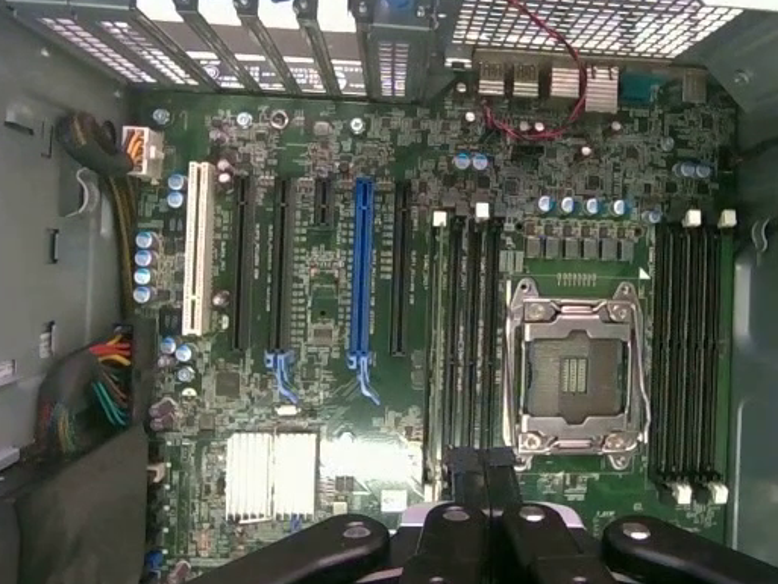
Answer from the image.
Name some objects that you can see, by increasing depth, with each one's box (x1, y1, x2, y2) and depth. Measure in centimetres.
black cable bundle: [56, 112, 136, 317], 24.9 cm
white PCI slot: [182, 162, 215, 335], 29.8 cm
black PCIe slot: [231, 176, 255, 350], 30.6 cm
blue PCIe slot: [347, 177, 381, 405], 30.7 cm
black PCIe slot: [268, 177, 296, 350], 30.8 cm
black RAM slot: [314, 177, 334, 228], 31.2 cm
black PCIe slot: [390, 181, 413, 356], 31.3 cm
green motherboard: [138, 77, 736, 584], 31.9 cm
black PCIe slot: [441, 217, 464, 444], 32.2 cm
black RAM slot: [479, 221, 502, 447], 32.2 cm
black PCIe slot: [458, 221, 484, 446], 32.4 cm
silver CPU socket: [502, 278, 651, 470], 32.8 cm

